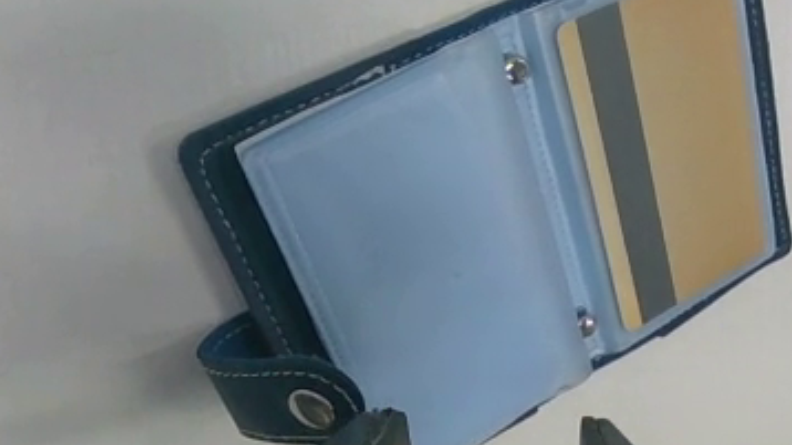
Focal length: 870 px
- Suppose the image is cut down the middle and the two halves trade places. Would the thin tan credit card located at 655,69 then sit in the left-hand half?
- Yes
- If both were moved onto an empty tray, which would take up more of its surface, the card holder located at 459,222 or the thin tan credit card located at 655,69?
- The card holder
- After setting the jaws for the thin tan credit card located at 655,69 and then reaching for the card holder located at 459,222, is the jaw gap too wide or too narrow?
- Too narrow
